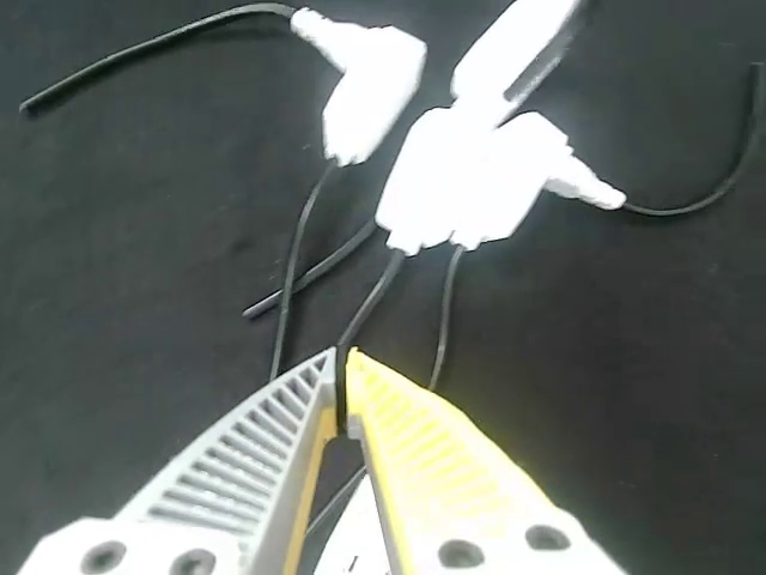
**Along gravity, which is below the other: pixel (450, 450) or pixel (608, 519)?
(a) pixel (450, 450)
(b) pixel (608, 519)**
b

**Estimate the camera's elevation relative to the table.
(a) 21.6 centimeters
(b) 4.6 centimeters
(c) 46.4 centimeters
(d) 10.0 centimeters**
a

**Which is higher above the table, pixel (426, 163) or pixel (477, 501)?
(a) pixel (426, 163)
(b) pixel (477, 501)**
b

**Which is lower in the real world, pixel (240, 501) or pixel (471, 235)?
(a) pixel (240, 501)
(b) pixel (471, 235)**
b

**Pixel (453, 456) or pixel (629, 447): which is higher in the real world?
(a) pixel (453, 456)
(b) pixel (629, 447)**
a

